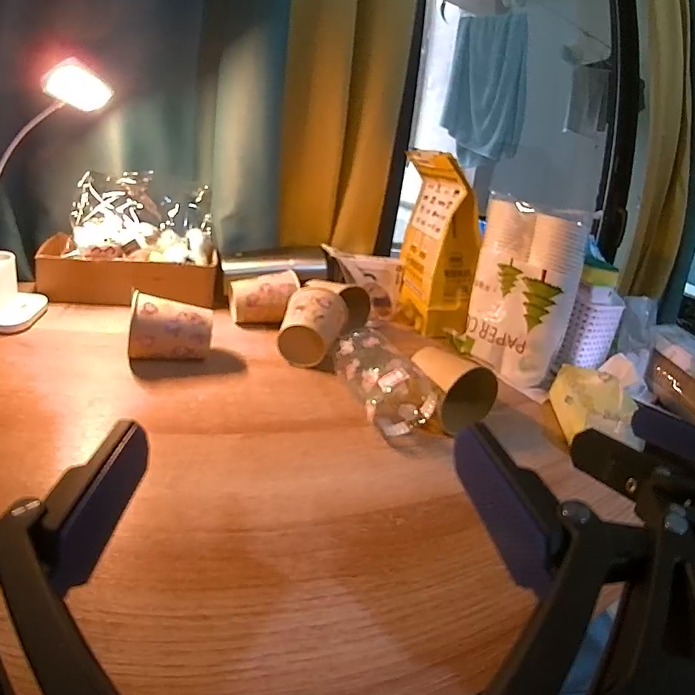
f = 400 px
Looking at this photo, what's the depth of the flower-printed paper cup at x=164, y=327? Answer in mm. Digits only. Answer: 374
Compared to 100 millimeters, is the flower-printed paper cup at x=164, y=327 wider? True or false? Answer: false
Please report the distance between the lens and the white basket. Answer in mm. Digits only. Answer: 423
